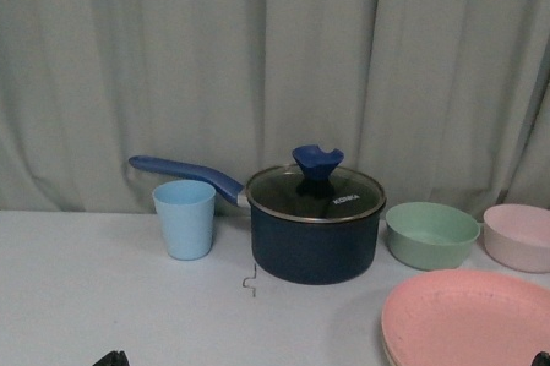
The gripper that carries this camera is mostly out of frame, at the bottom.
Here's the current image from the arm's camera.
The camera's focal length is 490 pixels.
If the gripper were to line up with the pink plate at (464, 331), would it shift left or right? Right!
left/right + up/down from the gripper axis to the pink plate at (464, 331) The gripper should go 18.4 cm right and 24.7 cm down.
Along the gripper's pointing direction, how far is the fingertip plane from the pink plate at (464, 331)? Around 31.3 cm to go.
